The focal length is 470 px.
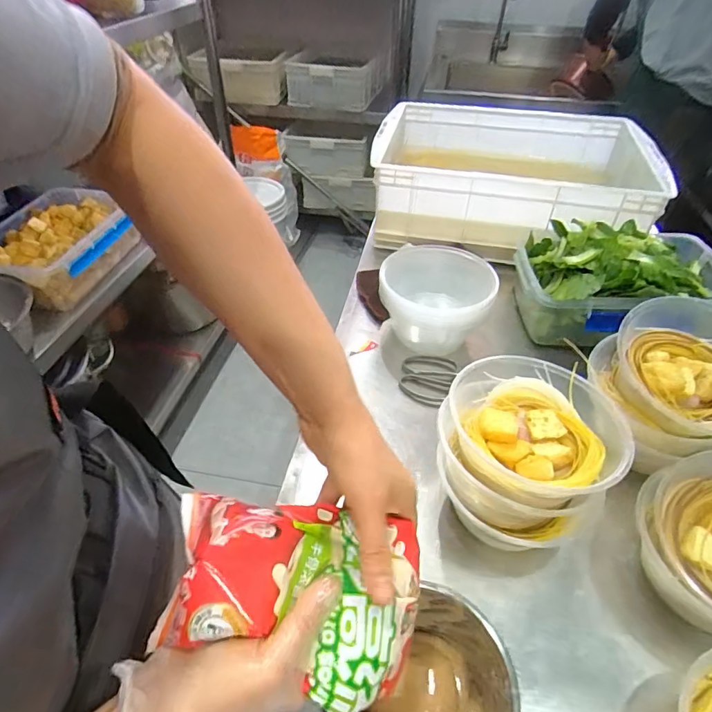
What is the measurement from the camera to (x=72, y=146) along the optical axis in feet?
0.828

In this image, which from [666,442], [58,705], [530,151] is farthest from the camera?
[530,151]

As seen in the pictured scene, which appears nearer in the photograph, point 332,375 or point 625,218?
point 332,375

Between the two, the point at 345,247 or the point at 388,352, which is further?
the point at 345,247

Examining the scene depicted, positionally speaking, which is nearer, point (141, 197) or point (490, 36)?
point (141, 197)

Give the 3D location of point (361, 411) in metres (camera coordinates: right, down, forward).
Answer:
(0.003, 0.034, 0.291)

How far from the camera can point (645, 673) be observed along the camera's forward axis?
0.432 meters

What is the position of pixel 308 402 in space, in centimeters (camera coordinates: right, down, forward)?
(-2.9, 2.9, 29.4)

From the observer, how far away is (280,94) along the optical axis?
2188 millimetres

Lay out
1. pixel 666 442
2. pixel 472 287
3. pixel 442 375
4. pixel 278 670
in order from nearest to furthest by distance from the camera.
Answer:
pixel 278 670, pixel 666 442, pixel 442 375, pixel 472 287

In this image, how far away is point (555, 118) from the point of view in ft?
3.538

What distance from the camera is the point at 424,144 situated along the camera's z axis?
113.7cm

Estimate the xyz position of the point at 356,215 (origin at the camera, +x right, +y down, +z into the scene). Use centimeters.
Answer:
(0.2, -69.8, 234.8)

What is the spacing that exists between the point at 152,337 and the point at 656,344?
1519 mm

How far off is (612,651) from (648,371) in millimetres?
281

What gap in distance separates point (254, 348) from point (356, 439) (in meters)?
0.087

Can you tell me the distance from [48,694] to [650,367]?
56.5cm

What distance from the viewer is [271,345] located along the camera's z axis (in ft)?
0.967

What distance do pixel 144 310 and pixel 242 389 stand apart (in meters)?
0.431

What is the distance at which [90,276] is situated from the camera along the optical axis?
1144 millimetres

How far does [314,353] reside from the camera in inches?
11.35

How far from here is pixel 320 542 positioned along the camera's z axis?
298 mm

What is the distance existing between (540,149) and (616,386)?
0.803m
